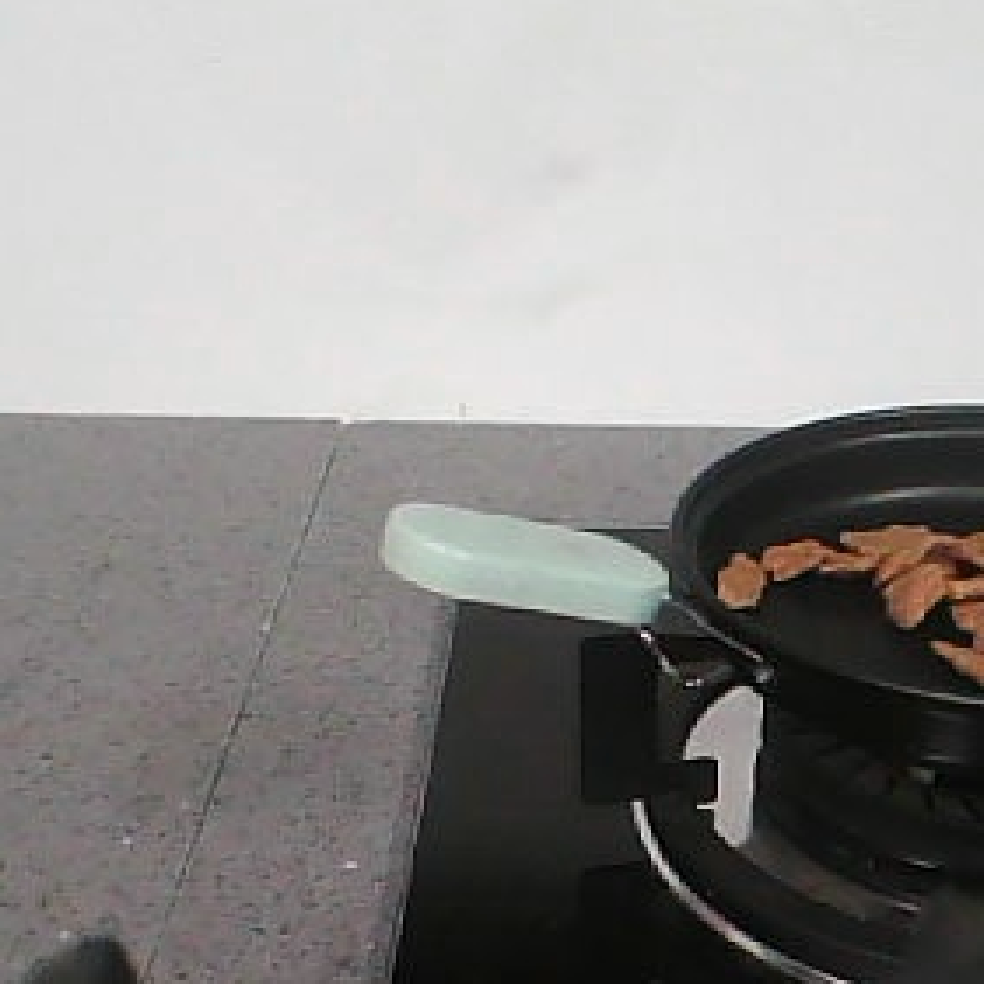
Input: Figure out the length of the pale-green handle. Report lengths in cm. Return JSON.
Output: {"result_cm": 6.3}
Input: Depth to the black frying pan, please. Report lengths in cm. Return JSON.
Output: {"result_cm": 48.4}
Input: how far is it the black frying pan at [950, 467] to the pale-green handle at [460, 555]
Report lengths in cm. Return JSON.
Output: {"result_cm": 19.0}
